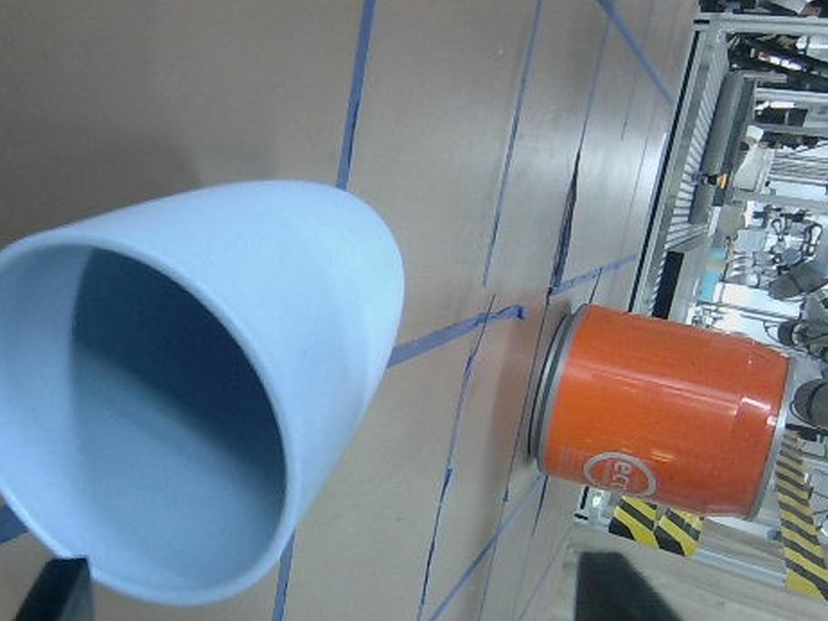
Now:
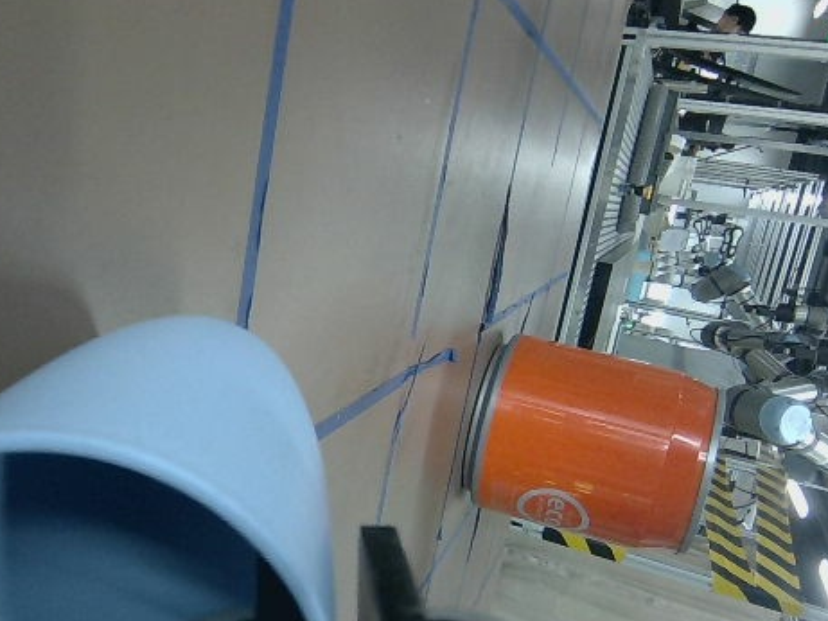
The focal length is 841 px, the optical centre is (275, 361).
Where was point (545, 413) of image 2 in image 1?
[612, 378]
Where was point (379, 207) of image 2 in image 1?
[455, 148]
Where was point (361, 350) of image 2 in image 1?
[436, 287]
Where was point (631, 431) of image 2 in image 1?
[699, 395]
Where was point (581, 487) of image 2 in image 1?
[649, 452]
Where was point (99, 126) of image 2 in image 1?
[225, 26]
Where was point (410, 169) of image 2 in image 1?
[484, 117]
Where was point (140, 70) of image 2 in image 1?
out of view
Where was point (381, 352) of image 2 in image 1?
[454, 293]
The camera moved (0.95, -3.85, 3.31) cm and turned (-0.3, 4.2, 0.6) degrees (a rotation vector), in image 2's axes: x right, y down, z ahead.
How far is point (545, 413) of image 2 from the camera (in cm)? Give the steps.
Same point in image 1: (612, 378)
Lens distortion: small
With the camera's turn undone = (612, 378) rotated by (0.3, -4.2, -0.6) degrees = (542, 370)
Disparity in y = 370 − 413 = -43 px
Pixels from centre = 370 − 361 = 9 px
Depth = (focal length × move down − pixels from centre × move ahead) ÷ disparity = (841 × (-3.85) − 9 × 3.31) ÷ (-43) = (-3237.85 − 29.79) ÷ (-43) = -3267.64 ÷ (-43) = 76.0 cm
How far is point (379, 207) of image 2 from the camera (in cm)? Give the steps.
Same point in image 1: (455, 148)
Lens distortion: small
With the camera's turn undone = (455, 148) rotated by (0.3, -4.2, -0.6) degrees = (389, 145)
Disparity in y = 145 − 207 = -62 px
Pixels from centre = 145 − 361 = -216 px
Depth = (focal length × move down − pixels from centre × move ahead) ÷ disparity = (841 × (-3.85) − (-216) × 3.31) ÷ (-62) = (-3237.85 − (-714.96)) ÷ (-62) = -2522.89 ÷ (-62) = 40.7 cm
